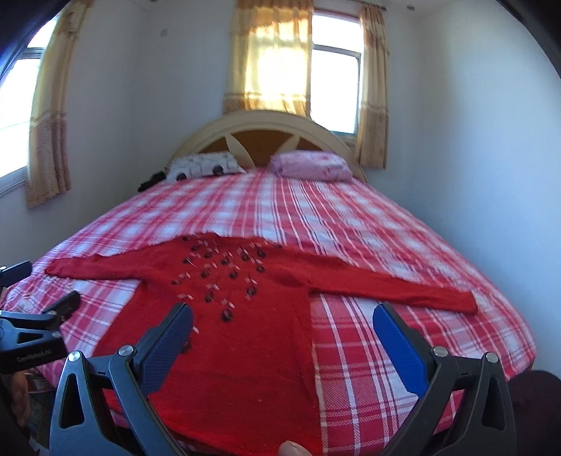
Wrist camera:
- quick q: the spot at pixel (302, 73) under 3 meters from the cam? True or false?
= true
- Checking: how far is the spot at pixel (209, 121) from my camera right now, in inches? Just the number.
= 66.5
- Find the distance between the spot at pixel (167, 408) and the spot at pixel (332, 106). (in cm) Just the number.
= 220.8
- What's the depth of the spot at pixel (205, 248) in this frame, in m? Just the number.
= 0.533
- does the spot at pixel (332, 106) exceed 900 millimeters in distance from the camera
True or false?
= true
